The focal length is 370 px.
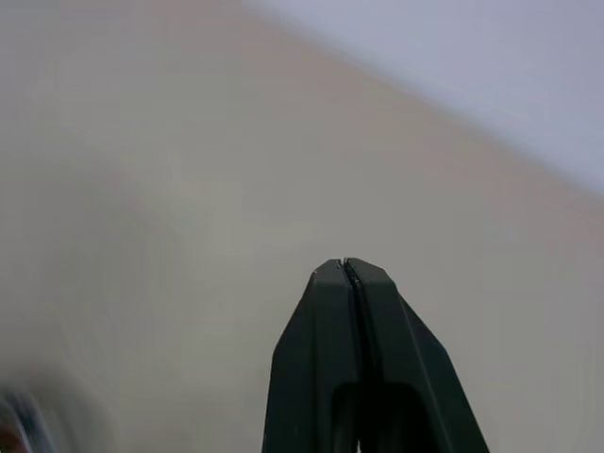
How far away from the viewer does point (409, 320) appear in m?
0.07

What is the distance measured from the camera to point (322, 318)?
0.224 ft

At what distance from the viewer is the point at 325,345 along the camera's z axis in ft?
0.21

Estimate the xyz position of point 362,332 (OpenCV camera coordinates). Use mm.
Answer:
(12, 20, 69)

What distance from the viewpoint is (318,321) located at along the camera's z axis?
68mm

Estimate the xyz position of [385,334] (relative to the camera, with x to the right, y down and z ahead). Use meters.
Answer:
(0.016, 0.019, 0.066)

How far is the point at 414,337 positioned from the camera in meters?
0.07

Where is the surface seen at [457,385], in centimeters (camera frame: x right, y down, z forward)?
(2.7, 2.7, 6.2)

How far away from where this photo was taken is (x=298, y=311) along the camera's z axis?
0.07 m

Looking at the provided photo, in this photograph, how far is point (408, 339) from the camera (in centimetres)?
6.6

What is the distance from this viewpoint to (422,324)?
0.231ft

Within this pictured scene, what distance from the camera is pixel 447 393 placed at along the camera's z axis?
61 mm
